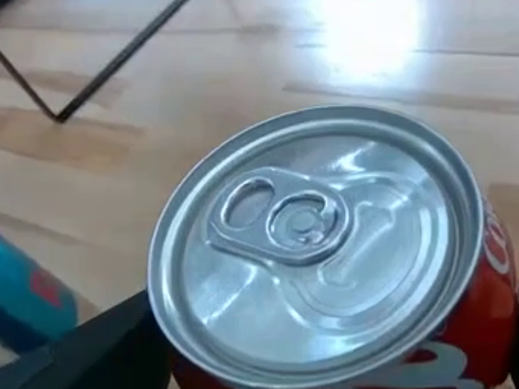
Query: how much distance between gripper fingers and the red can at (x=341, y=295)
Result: The gap is 3.4 centimeters.
